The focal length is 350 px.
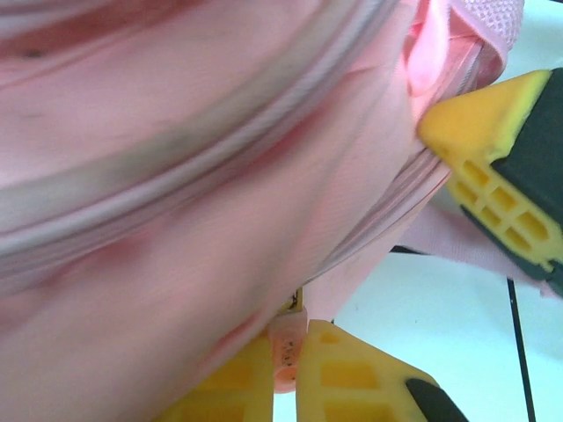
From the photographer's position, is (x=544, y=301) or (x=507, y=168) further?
(x=544, y=301)

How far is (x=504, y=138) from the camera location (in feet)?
0.334

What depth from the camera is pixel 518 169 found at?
0.098 m

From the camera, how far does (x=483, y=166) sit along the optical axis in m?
0.109

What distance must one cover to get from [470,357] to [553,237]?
0.090 m

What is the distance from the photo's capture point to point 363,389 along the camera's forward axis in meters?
0.062

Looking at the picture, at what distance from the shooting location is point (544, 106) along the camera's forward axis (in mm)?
101

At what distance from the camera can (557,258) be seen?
0.359 feet

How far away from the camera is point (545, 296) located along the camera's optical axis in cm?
18.3

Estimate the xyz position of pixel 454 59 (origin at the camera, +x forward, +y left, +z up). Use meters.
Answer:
(0.129, -0.065, 0.058)

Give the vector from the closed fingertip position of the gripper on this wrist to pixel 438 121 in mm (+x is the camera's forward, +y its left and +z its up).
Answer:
(30, -55, 67)

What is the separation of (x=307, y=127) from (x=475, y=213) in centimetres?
9.0

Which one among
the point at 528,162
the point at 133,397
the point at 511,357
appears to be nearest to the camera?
the point at 133,397

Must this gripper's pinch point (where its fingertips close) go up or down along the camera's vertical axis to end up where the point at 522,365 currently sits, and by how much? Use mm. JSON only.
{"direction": "down", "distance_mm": 41}

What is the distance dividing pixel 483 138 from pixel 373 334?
0.098 m

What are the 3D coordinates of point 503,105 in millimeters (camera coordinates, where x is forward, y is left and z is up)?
(108, -70, 33)

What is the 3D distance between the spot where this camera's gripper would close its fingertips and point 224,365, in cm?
2.7

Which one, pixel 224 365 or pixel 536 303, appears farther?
pixel 536 303

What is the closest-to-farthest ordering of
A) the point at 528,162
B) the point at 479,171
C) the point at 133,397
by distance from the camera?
the point at 133,397, the point at 528,162, the point at 479,171

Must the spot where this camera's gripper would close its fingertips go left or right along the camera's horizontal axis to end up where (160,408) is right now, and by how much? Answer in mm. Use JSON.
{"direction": "left", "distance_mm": 21}

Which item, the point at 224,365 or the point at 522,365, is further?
the point at 522,365

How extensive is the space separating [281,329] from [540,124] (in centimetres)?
9.4

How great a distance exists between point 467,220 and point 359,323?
3.13 inches

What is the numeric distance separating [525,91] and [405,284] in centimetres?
9.8

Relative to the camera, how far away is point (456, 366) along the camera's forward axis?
16.4cm

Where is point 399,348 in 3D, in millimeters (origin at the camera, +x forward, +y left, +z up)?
(161, -56, -63)

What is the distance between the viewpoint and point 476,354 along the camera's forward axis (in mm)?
167
